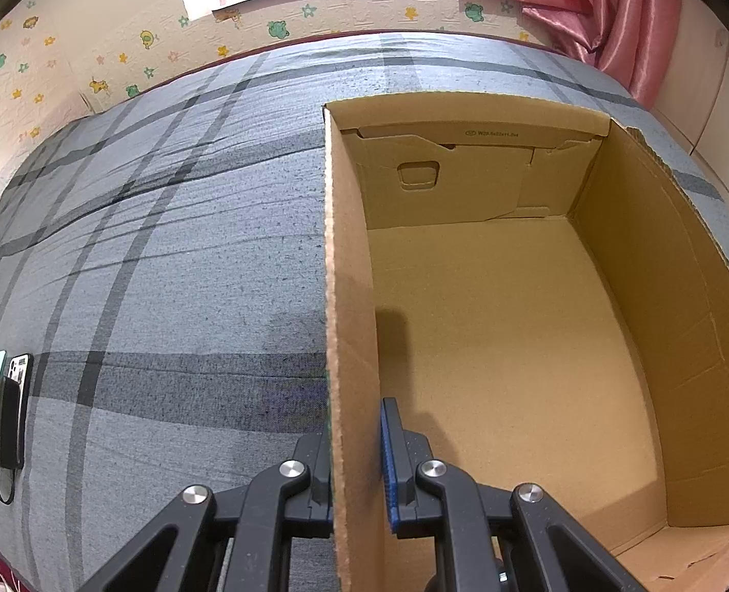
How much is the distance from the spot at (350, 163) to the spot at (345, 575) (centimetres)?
19.7 centimetres.
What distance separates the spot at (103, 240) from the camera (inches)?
11.9 inches.
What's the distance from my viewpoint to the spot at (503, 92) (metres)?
0.411 metres.
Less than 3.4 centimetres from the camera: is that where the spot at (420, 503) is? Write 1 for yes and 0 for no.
0
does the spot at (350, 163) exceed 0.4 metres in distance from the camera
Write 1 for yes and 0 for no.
0
